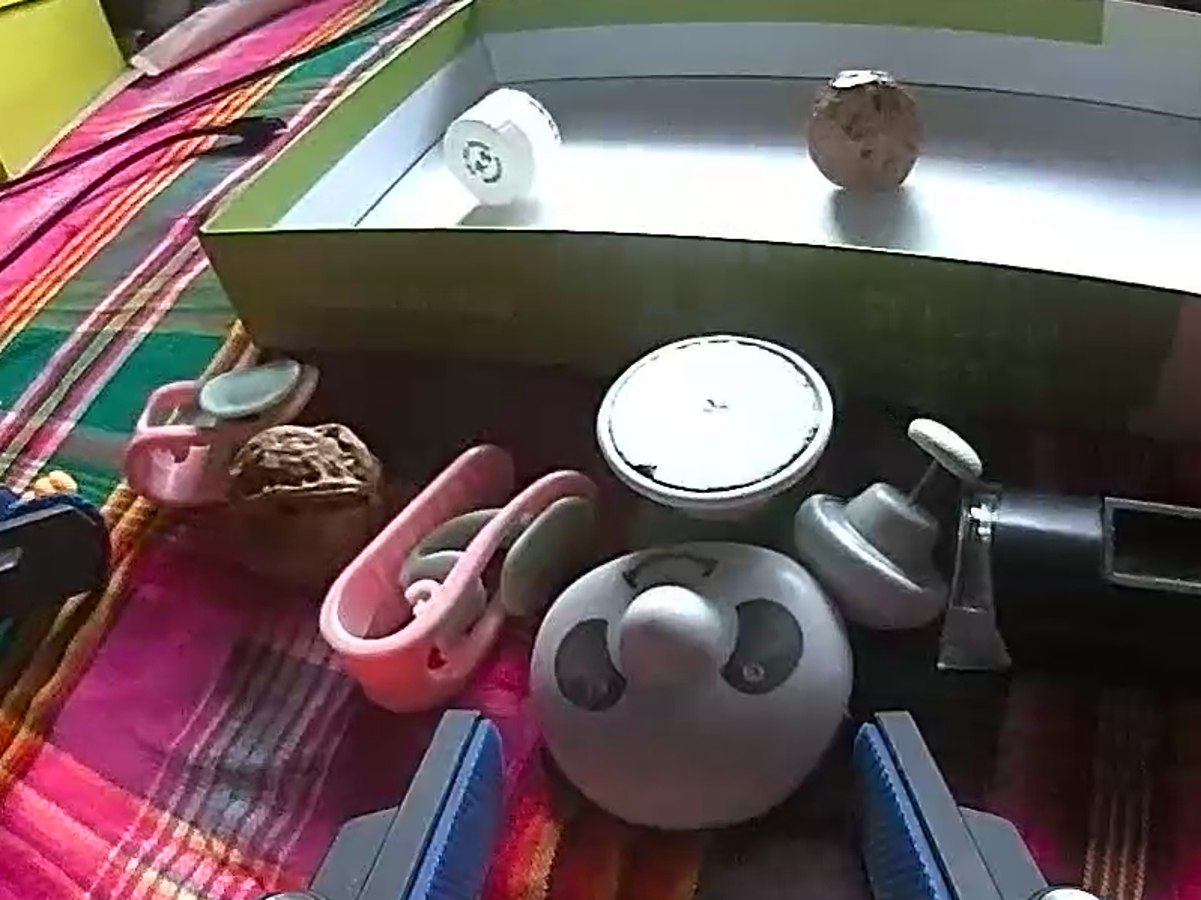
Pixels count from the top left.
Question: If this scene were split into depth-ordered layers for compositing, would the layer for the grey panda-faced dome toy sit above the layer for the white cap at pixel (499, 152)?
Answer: yes

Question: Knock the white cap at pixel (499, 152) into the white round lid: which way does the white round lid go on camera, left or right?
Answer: right

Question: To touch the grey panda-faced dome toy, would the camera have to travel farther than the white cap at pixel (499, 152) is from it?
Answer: no

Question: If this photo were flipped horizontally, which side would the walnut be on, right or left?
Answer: right

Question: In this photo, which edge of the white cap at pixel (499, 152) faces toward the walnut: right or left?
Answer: left

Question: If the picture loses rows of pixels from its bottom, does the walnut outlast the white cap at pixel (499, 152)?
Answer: no

